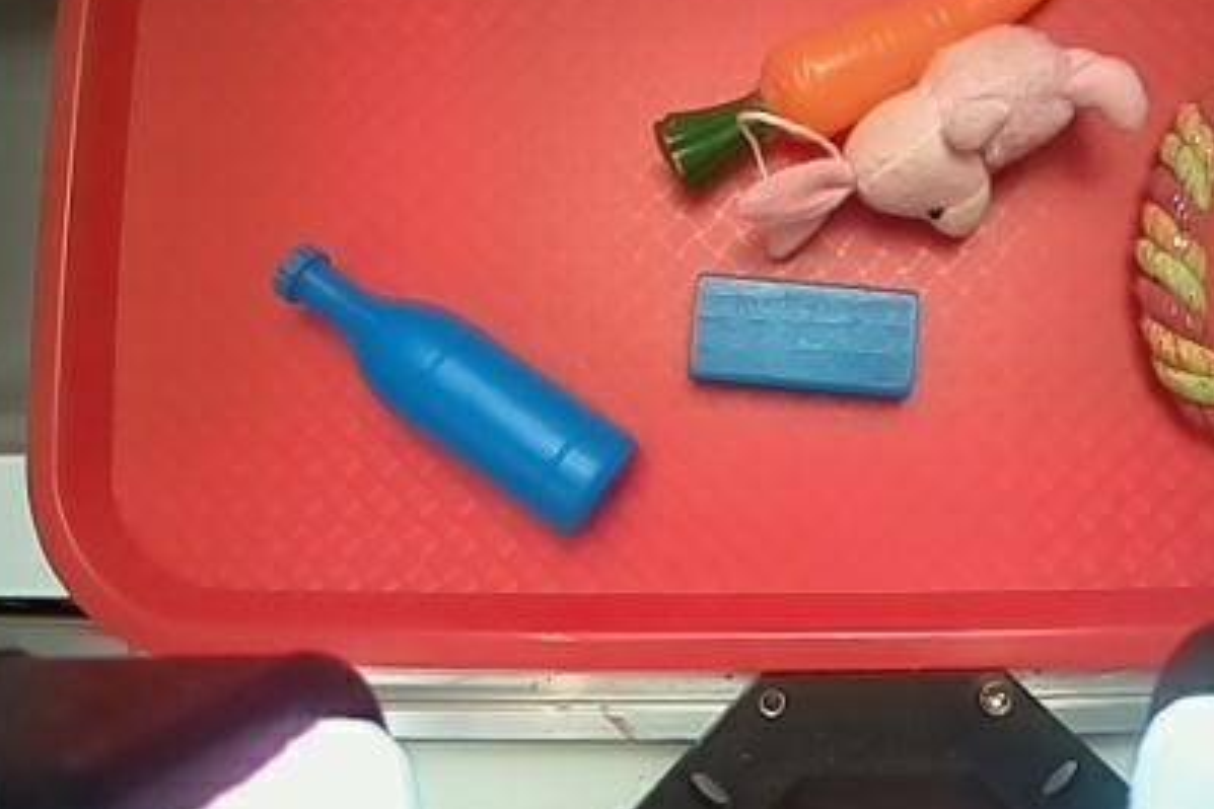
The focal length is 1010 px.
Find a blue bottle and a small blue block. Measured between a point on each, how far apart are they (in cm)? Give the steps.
Blue bottle: pixel (470, 402), depth: about 29.7 cm
Small blue block: pixel (807, 333), depth: about 30.8 cm
Offset across the image: about 10.3 cm
Depth offset = 30.8 - 29.7 = 1.1 cm
Distance = sqrt(offset across the image^2 + depth offset^2) = sqrt(10.3^2 + 1.1^2) = 10.4 cm
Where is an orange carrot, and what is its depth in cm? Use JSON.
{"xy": [893, 59], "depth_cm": 30.4}
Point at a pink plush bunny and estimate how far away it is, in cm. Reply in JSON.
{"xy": [953, 132], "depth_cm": 29.1}
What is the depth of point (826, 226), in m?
0.32
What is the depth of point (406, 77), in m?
0.33
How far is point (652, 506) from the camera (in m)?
0.32
